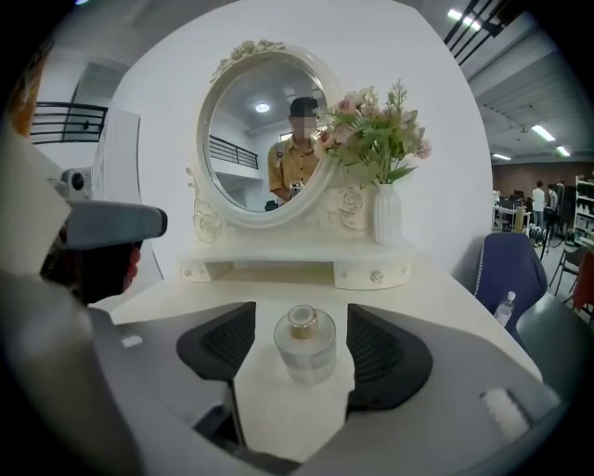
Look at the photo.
Operator: Distance from pixel [242, 260] to pixel [204, 168] (cm)?
Robot: 37.9
Operator: Could you work out the distance between pixel [257, 349] and pixel [204, 257] (cm)?
Robot: 29.9
Operator: Point to a small drawer shelf, then give the depth in cm. Answer "missing" if you can't see it.
Robot: [298, 269], 42.0 cm
